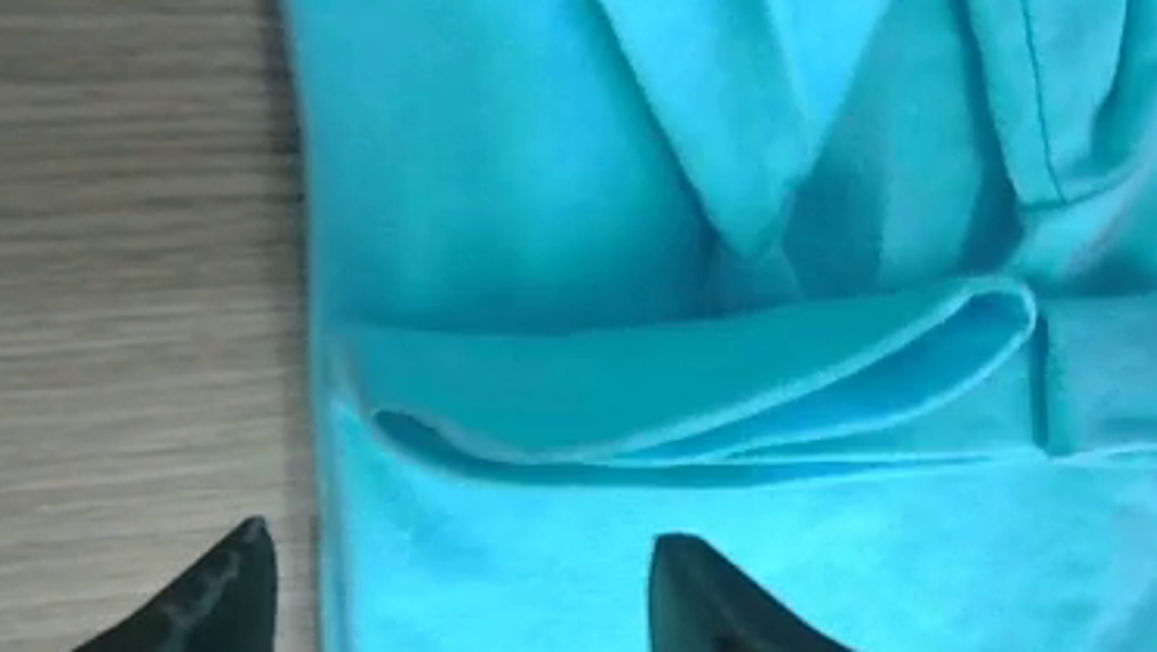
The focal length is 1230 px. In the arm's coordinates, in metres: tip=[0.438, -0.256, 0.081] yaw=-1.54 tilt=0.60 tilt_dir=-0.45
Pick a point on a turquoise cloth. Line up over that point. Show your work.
Turquoise cloth: at (852, 60)
Spot straight below the gripper: (402, 443)
Error right in the picture ≈ 0.073 m
Error up in the picture ≈ 0.053 m
Picture right, in the arm's axes = (cos(yaw), sin(yaw)) = (cos(-1.54), sin(-1.54)) = (0.031, -1.000)
Picture up, in the arm's axes = (-sin(yaw), cos(yaw)) = (1.000, 0.031)
Move = error right × picture right + error up × picture up = 0.073 × (0.031, -1.000) + 0.053 × (1.000, 0.031) = (0.055, -0.071) m
Target = tip + move = (0.438, -0.256) + (0.055, -0.071) = (0.493, -0.327) m
Distance to move = √(0.055² + (-0.071)²) = 0.090 m
Lined up before the move (within 0.02 m)? 0.090 ≥ 0.02, so no
